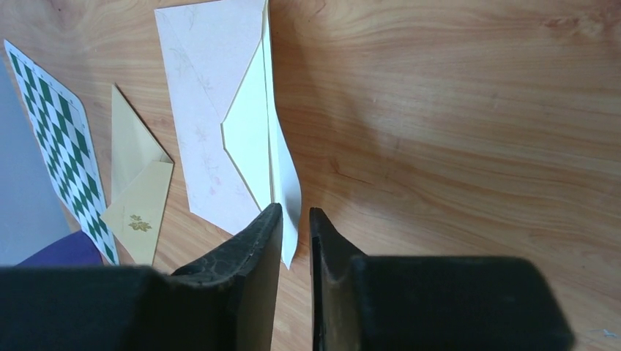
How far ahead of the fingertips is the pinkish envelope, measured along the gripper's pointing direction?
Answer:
5.5 cm.
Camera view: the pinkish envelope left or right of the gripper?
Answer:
Left.
